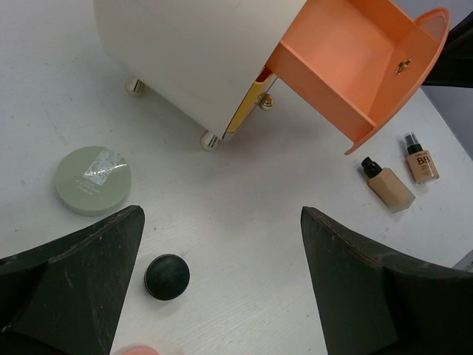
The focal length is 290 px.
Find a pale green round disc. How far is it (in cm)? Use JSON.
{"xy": [92, 179], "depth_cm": 30.9}
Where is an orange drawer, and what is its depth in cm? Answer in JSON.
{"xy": [355, 57], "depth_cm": 31.1}
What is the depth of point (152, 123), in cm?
39.1
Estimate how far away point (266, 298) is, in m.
0.355
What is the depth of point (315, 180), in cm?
45.1
